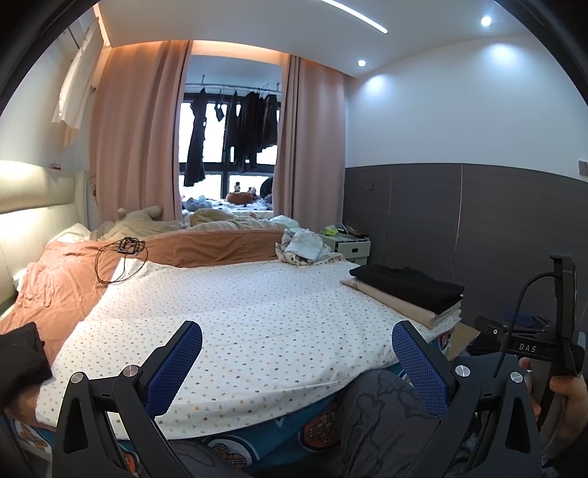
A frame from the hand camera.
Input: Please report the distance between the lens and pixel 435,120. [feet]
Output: Around 4.4 ft.
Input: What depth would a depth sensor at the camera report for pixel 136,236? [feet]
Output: About 3.6 ft.
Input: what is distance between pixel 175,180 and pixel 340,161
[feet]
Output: I'd say 5.5 ft.
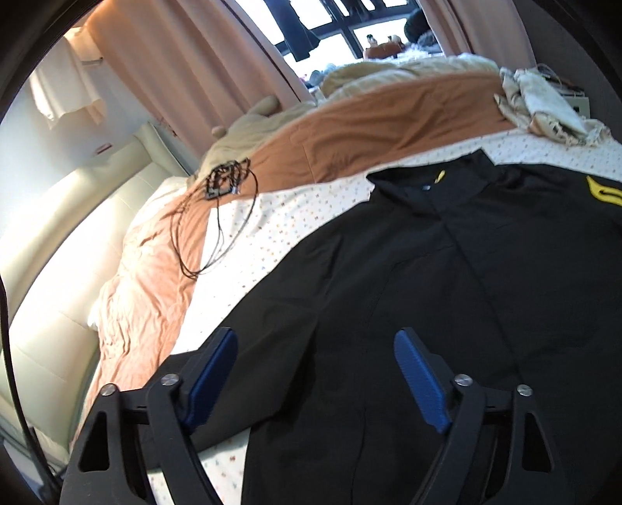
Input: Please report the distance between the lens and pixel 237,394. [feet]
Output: Around 0.8 ft.
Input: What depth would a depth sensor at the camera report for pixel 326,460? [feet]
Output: About 0.5 ft.
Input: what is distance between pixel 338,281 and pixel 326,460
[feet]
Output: I'd say 0.7 ft.
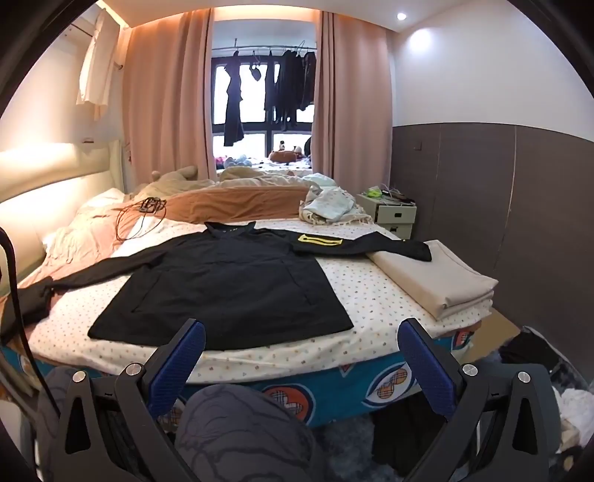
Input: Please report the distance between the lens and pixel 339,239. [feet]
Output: Around 2.9 ft.
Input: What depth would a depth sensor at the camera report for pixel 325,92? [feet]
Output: About 5.3 ft.
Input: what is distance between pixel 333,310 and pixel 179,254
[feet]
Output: I'd say 1.9 ft.
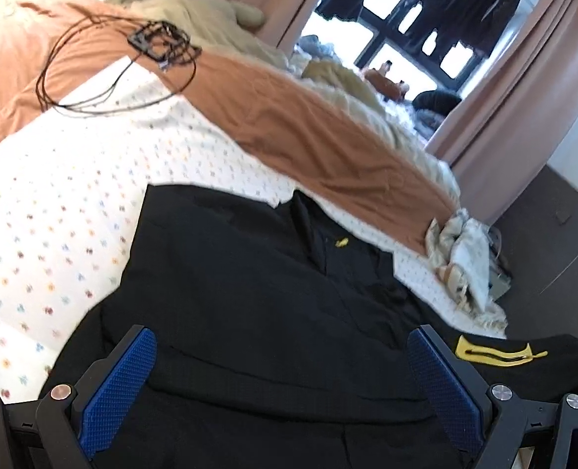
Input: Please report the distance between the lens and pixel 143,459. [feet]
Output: Around 0.5 ft.
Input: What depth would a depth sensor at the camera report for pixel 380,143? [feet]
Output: About 2.4 ft.
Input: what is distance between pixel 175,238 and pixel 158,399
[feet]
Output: I'd say 0.6 ft.
